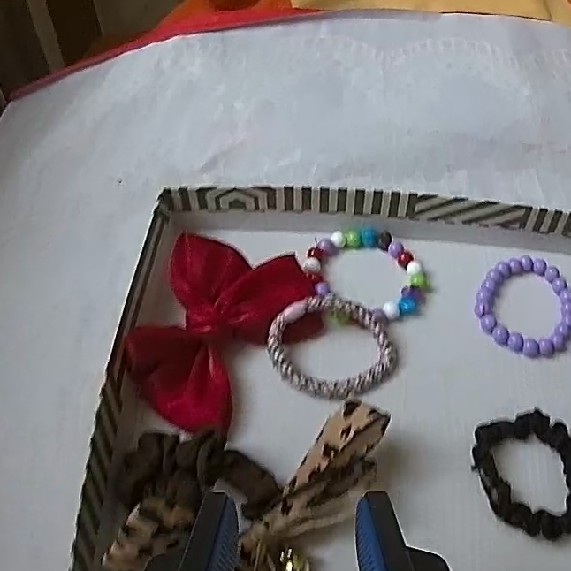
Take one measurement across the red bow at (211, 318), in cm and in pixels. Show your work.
True size ≈ 9.2 cm
Edges: (155, 409), (247, 261)
Apparent size = √((247 − 155)² + (409 − 261)²) = 174 px
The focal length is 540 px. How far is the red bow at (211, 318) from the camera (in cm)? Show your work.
Distance = focal length × true size ÷ apparent size = 540 × 9.2 ÷ 174 = 28.6 cm
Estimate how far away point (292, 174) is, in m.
0.350
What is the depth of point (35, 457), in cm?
25.3
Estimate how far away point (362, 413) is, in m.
0.227
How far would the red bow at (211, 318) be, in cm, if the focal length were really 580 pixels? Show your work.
Distance = focal length × true size ÷ apparent size = 580 × 9.2 ÷ 174 = 30.7 cm
